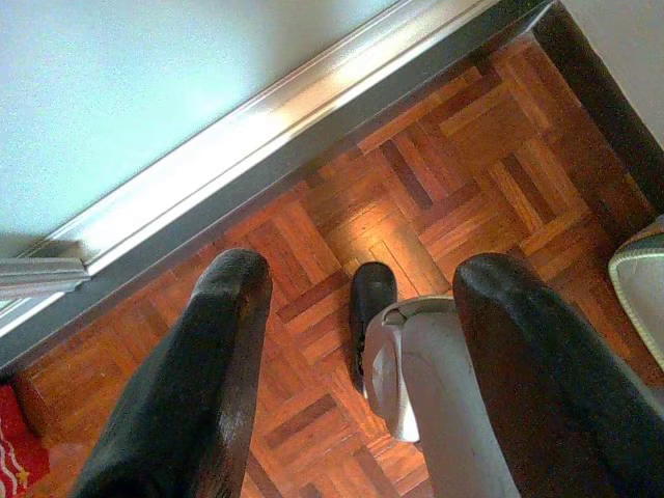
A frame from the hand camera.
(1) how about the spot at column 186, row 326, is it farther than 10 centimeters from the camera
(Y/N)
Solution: N.
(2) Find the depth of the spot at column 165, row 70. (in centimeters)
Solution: Around 35.3 centimeters.
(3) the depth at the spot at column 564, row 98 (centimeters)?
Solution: Around 64.7 centimeters.
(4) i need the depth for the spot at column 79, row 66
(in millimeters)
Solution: Around 291 millimeters.
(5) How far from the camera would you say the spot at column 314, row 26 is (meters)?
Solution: Around 0.438 meters.
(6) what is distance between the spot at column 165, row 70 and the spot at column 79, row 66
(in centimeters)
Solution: Around 7.6 centimeters.
